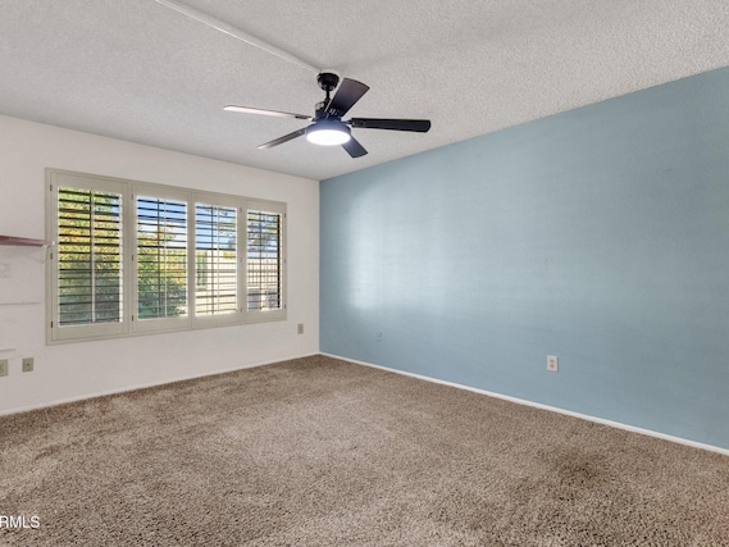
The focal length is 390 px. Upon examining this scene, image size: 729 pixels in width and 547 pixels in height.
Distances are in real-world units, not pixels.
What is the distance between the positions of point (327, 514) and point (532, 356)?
2.24 m

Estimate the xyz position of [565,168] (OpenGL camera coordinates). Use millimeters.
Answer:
(1620, 847, -3139)

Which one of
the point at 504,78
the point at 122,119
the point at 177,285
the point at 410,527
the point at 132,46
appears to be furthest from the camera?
the point at 177,285

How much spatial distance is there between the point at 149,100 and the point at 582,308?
3627mm

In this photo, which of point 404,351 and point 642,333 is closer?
point 642,333

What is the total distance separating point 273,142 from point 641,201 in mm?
2643

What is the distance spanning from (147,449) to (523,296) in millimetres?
3069

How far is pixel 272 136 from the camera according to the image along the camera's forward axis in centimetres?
349

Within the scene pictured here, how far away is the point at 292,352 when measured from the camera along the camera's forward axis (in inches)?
198

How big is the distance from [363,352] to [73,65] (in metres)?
3.76

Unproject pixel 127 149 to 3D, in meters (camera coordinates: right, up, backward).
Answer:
(-2.27, 1.19, -3.64)

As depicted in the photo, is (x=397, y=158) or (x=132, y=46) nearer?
(x=132, y=46)

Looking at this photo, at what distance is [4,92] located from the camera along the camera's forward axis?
2635mm

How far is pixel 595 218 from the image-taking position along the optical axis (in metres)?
2.99

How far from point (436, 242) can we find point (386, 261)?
71 cm

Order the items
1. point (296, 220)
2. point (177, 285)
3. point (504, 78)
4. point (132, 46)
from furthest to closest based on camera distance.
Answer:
point (296, 220), point (177, 285), point (504, 78), point (132, 46)

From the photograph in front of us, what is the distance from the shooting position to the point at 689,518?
1815 millimetres

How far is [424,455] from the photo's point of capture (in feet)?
7.89

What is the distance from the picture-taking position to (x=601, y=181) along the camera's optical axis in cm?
295

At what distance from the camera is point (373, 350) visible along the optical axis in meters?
4.65

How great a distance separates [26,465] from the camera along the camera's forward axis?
2220mm

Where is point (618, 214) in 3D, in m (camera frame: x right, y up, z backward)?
(1.87, 0.43, -2.88)

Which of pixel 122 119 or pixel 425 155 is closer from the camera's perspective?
pixel 122 119
